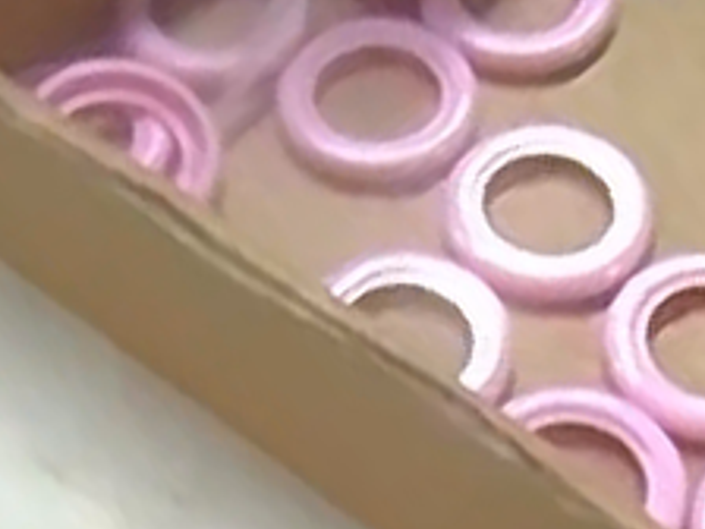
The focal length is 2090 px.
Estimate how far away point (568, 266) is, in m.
0.373
